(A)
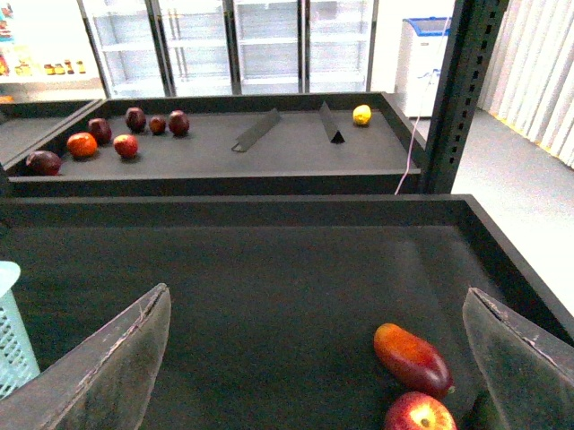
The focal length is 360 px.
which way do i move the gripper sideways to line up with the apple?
Right.
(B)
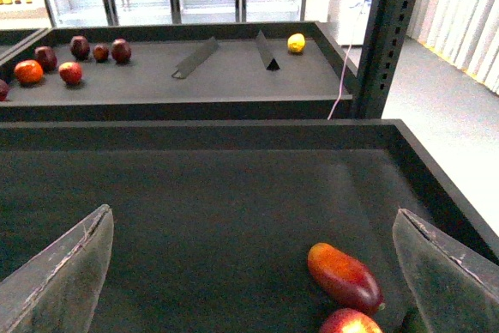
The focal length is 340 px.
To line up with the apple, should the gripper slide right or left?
Right.
